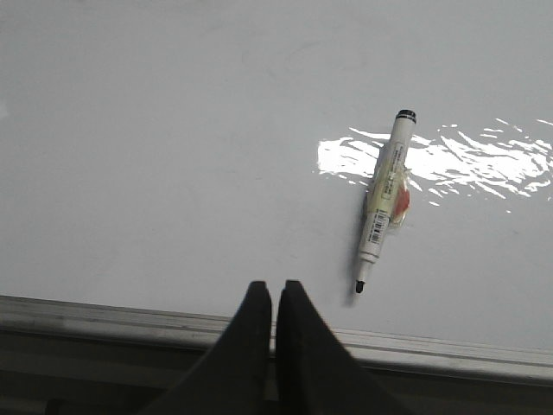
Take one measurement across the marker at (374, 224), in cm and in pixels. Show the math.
Physical span ≈ 13.7 cm
Edge pixels: (358, 293), (403, 109)
Span in the image = √((403 − 358)² + (293 − 109)²) = 189 px
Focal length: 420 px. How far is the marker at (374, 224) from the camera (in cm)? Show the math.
Depth = focal length × physical span ÷ span in the image = 420 × 13.7 ÷ 189 = 30.4 cm
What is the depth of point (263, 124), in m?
0.346
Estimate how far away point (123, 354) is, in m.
0.283
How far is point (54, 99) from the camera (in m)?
0.351
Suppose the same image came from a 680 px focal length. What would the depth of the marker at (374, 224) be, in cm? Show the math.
Depth = focal length × physical span ÷ span in the image = 680 × 13.7 ÷ 189 = 49.3 cm
